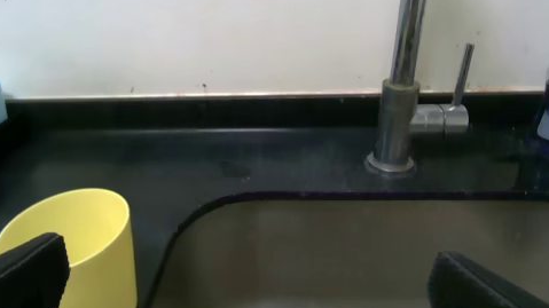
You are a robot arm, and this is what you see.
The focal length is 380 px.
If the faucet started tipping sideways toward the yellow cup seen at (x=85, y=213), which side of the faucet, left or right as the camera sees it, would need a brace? Left.
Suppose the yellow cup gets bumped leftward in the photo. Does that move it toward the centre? No.
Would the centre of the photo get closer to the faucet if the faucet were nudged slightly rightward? No.
